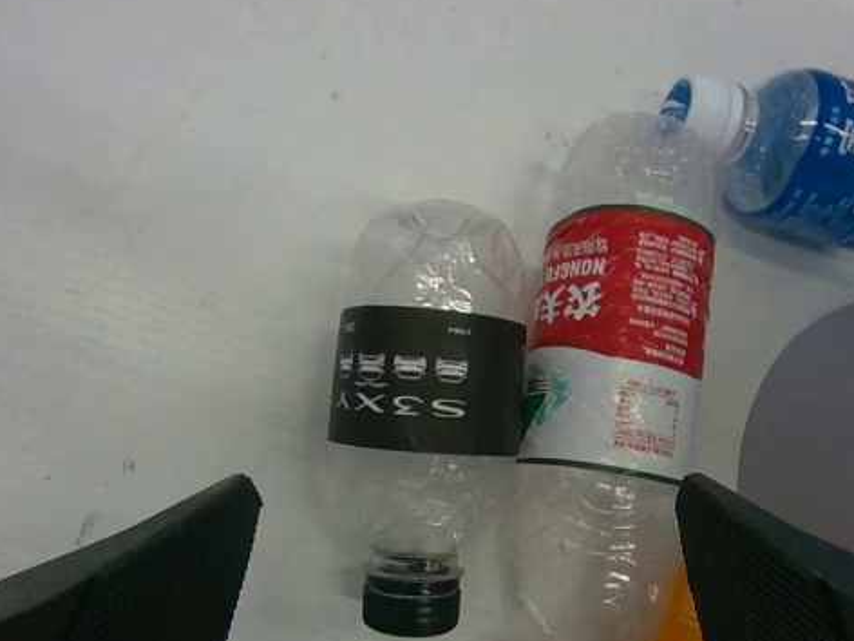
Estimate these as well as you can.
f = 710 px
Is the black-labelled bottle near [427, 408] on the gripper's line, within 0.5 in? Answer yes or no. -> no
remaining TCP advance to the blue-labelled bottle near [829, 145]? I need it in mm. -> roughly 169 mm
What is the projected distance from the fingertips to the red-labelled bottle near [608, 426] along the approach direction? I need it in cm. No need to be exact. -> roughly 6 cm
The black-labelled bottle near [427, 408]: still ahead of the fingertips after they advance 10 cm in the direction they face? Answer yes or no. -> no
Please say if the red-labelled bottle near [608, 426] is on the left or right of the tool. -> right
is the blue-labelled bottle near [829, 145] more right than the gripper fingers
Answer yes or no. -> yes
